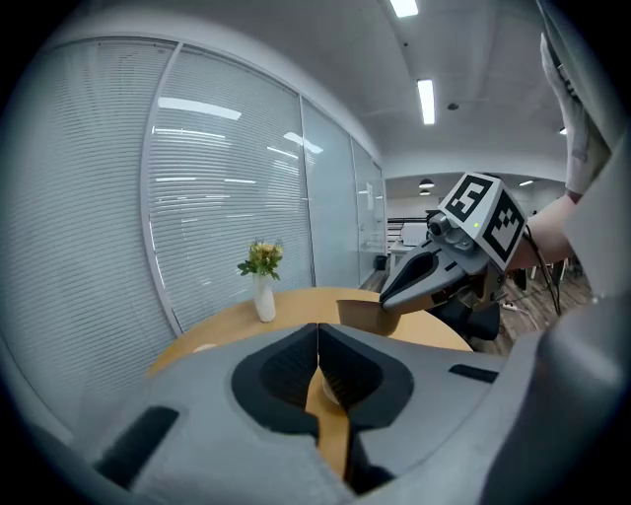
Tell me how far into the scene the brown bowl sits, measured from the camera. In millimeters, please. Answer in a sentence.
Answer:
The brown bowl is at a depth of 183 mm.
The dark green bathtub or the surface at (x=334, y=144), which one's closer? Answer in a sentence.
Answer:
I can't spot any dark green bathtub.
